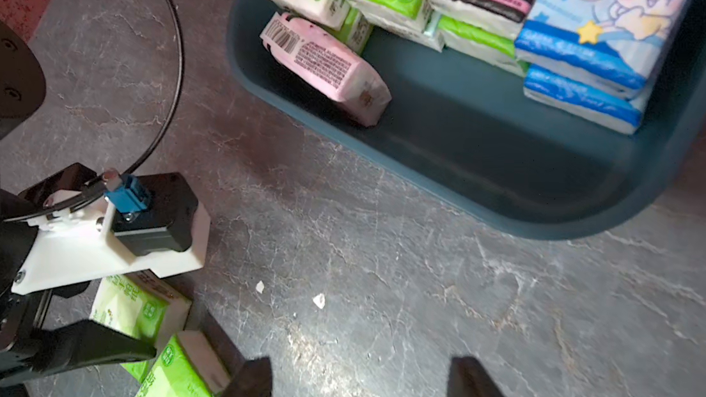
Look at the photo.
- Of the gripper's left or right sides in the wrist camera view, which one has the green packet at (188, 378)?
- Left.
- Which way, right or left in the camera's view, would the green packet at (188, 378) move if kicked on the side turned toward the barcoded pink packet at (303, 47)?
- Left.
- Which half of the frame is the worse place to drop a tool that must not touch the part of the dark teal storage box at (554, 178), right or left?
- Right.
